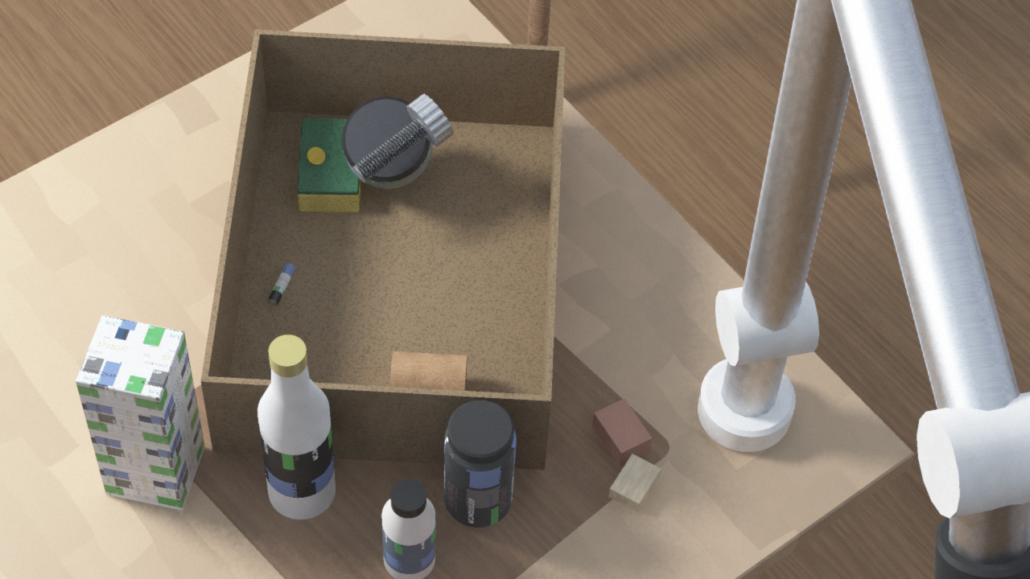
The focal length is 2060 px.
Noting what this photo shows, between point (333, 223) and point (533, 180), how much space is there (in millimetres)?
204

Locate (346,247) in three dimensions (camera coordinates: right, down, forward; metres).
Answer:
(-0.163, -0.041, 1.986)

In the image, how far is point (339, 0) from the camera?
3.013 metres

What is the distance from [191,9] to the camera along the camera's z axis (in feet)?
9.821

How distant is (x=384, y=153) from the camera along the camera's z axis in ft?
6.315

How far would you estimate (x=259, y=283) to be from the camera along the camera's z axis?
195.8cm

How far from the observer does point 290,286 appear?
195.8 cm

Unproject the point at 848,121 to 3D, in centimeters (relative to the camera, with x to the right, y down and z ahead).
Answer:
(47.3, -23.9, 291.8)

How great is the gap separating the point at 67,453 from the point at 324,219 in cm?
34.1

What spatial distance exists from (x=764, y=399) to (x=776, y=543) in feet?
0.419

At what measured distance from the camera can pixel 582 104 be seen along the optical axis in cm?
291.9

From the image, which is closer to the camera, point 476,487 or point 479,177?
point 476,487

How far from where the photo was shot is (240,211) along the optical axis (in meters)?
1.910

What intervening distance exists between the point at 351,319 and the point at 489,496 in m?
0.260

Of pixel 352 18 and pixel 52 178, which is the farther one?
pixel 352 18

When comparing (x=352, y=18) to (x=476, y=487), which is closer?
(x=476, y=487)

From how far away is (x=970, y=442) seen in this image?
123.0cm
